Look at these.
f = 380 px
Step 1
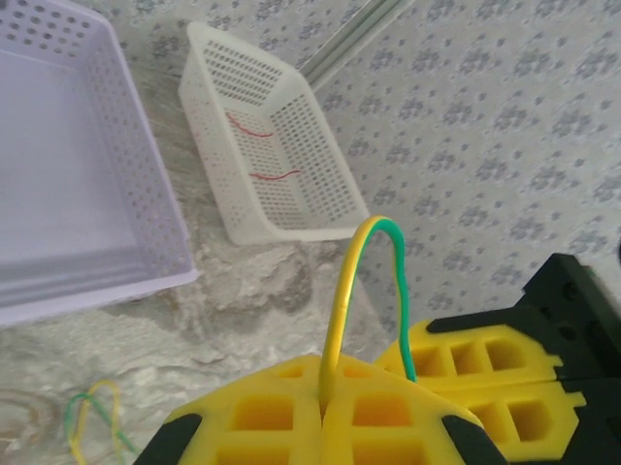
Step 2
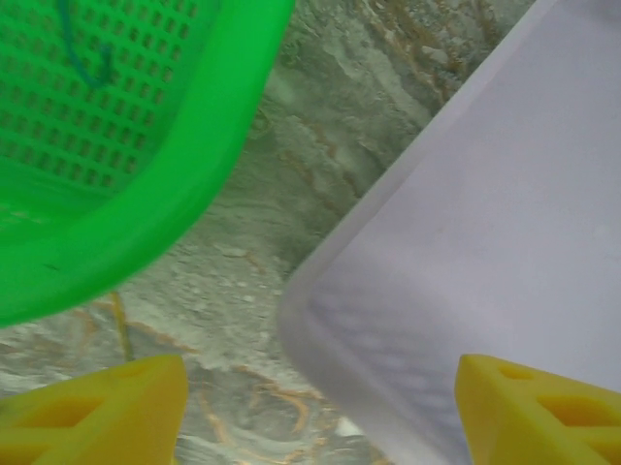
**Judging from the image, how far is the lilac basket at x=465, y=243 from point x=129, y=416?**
18.2 cm

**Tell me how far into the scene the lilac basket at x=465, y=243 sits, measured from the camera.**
20.6 cm

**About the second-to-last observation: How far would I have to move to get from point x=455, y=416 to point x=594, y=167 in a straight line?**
65.6 cm

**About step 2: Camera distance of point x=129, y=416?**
6.8 cm

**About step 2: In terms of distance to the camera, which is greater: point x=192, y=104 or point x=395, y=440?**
point x=395, y=440

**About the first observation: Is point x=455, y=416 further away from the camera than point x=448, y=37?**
no

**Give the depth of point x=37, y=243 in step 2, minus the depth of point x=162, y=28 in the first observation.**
-46.6 cm

